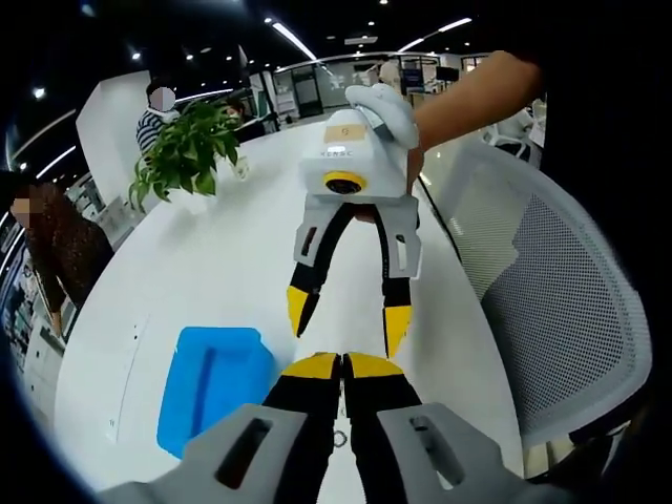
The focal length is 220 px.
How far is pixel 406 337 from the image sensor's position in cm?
23.3

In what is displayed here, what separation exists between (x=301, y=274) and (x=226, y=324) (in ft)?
0.605

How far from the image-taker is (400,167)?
0.136 m

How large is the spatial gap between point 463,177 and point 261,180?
0.617m

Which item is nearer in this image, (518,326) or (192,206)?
(518,326)

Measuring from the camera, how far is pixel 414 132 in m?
0.116

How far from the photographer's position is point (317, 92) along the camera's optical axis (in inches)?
186.53

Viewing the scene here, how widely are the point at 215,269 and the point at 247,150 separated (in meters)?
1.142

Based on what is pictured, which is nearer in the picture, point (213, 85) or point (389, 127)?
point (389, 127)

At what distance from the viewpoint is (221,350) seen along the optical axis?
0.809 ft

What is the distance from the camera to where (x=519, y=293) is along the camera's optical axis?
0.713 ft

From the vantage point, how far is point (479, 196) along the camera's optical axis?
309mm

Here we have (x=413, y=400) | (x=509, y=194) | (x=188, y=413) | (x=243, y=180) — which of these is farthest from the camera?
(x=243, y=180)

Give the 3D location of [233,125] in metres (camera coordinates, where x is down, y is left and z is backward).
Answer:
(-0.373, 0.313, -0.515)

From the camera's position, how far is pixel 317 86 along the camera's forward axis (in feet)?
15.134

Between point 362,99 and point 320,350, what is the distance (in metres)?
0.246

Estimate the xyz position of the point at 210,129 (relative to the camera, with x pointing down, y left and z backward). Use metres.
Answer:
(-0.339, 0.358, -0.463)

